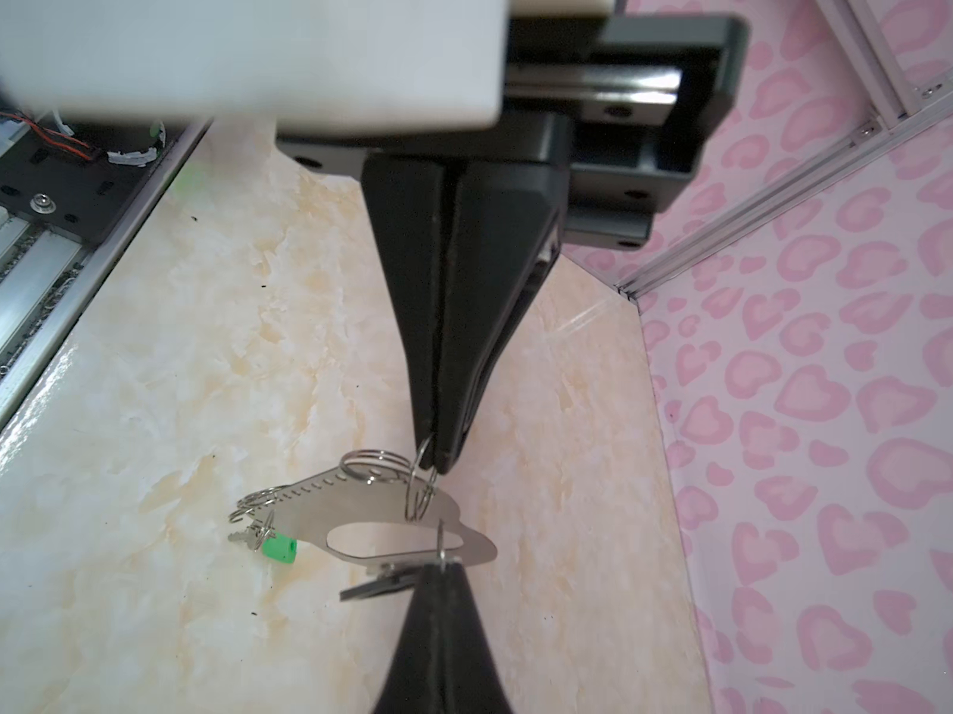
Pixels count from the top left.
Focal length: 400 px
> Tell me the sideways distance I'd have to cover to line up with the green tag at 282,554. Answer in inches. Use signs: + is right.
-4.2
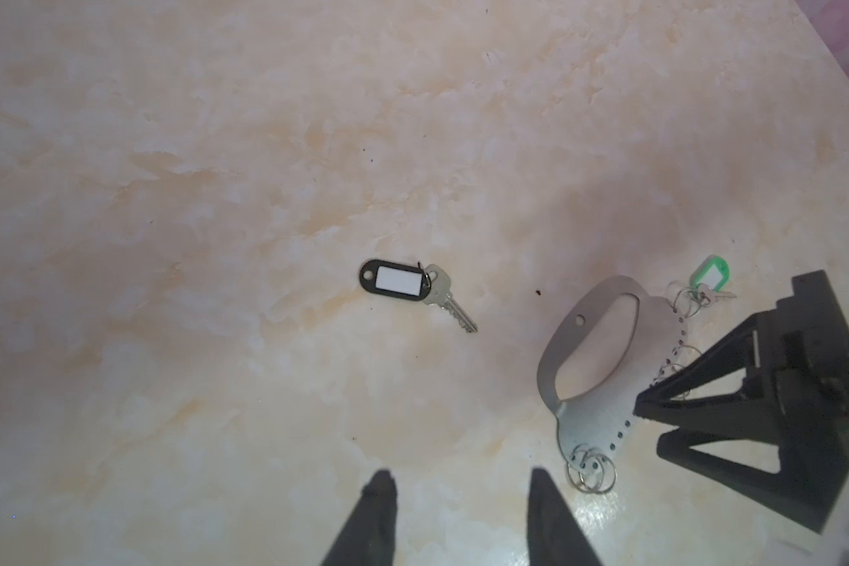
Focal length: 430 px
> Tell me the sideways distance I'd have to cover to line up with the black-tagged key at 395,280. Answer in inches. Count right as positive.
-1.5
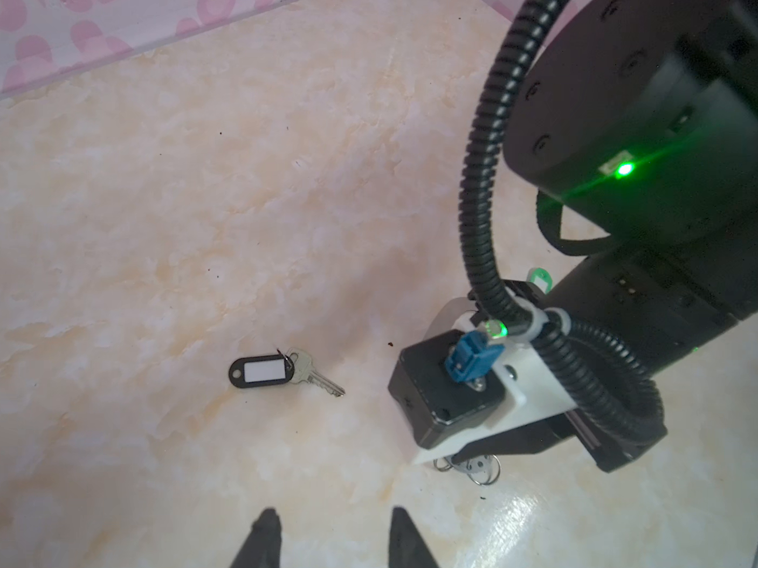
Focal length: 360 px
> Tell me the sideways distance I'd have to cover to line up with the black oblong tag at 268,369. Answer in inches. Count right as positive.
-1.8
